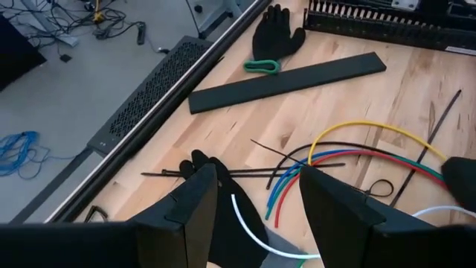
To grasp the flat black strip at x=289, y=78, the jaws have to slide right.
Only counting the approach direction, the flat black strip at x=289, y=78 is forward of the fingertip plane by sixteen inches.
